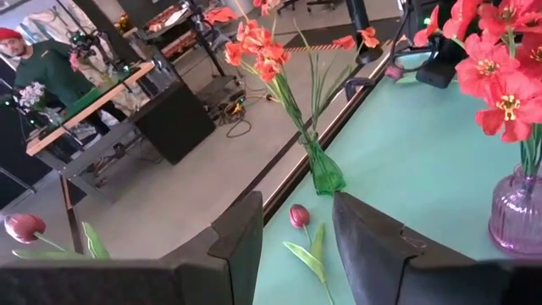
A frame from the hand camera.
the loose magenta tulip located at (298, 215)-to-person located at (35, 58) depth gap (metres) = 1.8
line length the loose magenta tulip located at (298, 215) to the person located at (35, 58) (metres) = 2.9
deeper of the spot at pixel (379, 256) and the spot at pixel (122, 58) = spot at pixel (122, 58)
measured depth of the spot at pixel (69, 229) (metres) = 2.7
